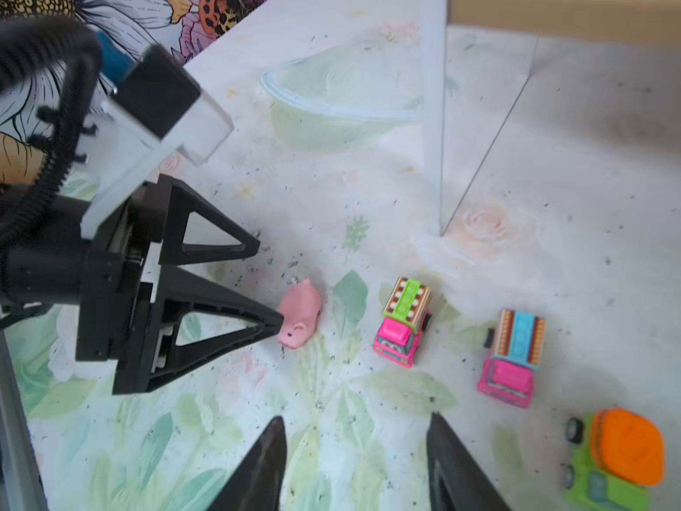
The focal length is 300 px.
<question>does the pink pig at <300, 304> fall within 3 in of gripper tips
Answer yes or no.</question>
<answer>No.</answer>
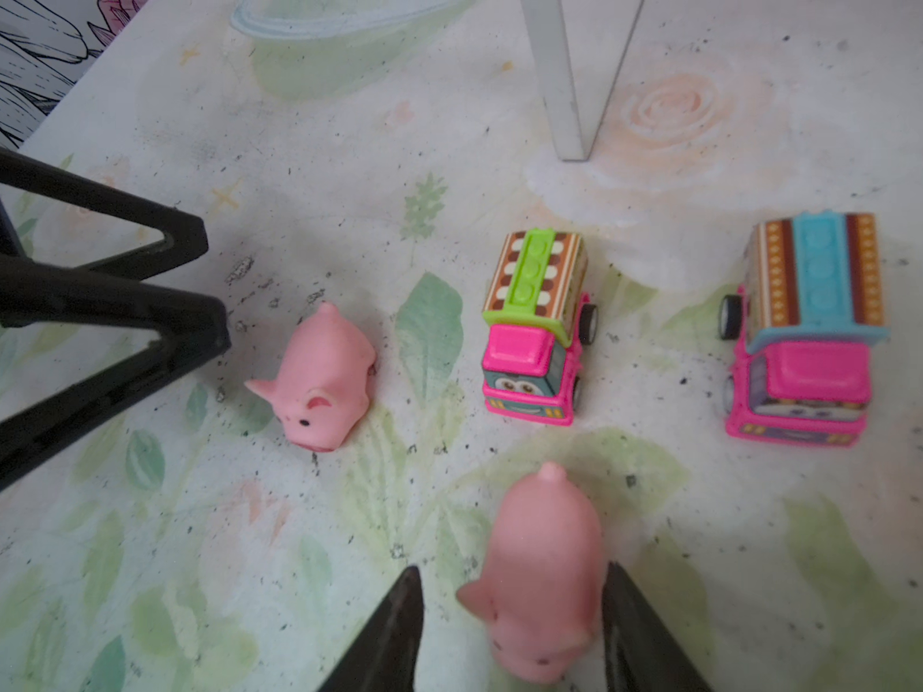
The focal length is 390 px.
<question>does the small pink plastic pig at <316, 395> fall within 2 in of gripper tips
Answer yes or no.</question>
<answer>No.</answer>
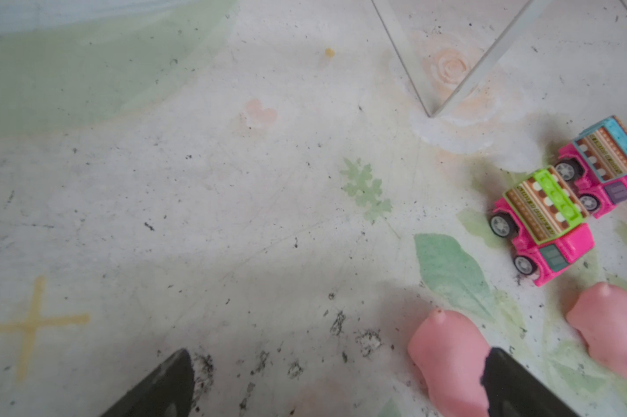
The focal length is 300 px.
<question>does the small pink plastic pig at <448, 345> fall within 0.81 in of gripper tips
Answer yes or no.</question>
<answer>No.</answer>
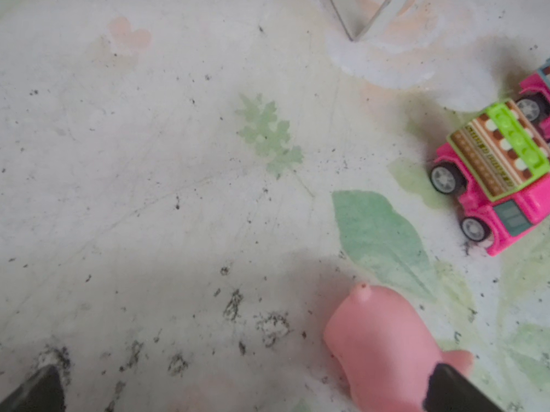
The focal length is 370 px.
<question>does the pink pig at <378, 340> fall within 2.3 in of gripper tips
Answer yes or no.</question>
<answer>Yes.</answer>
